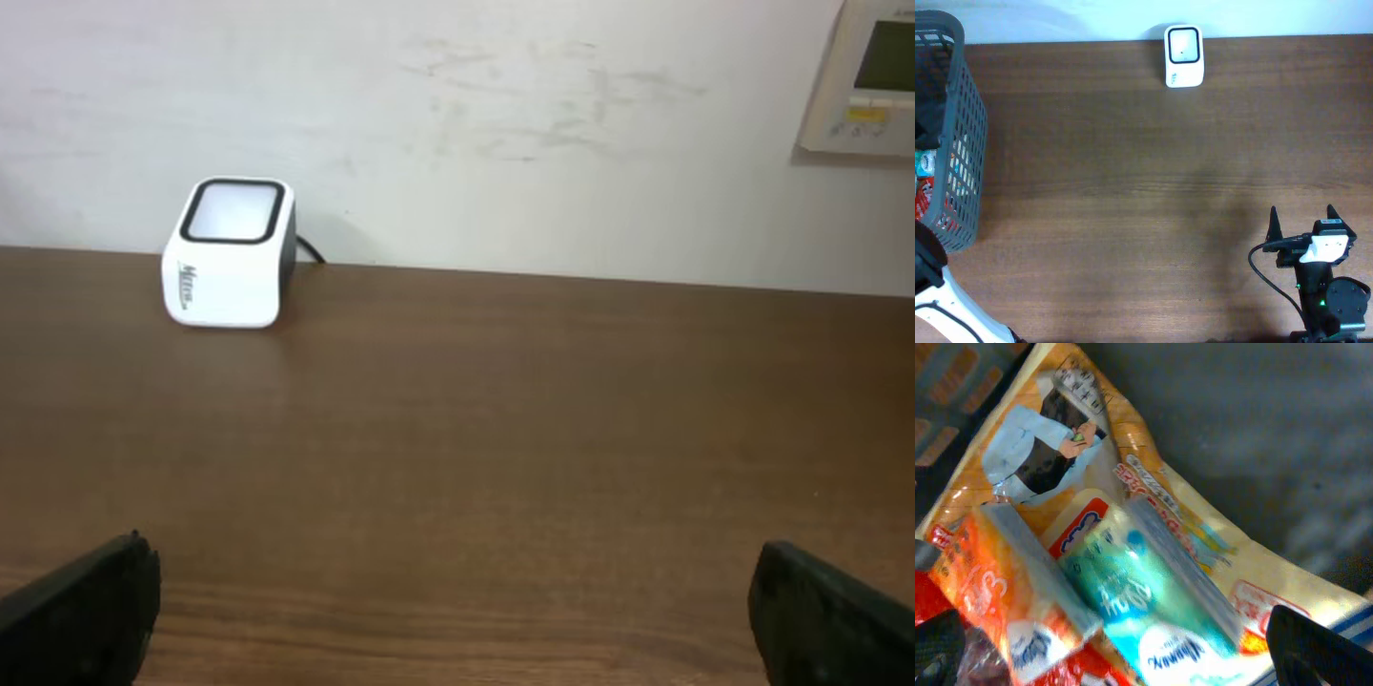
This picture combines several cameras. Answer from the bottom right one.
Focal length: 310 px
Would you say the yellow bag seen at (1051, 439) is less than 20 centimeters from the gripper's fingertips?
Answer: yes
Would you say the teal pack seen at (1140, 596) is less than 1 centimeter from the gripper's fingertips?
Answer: no
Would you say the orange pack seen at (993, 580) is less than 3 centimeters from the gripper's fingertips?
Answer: no
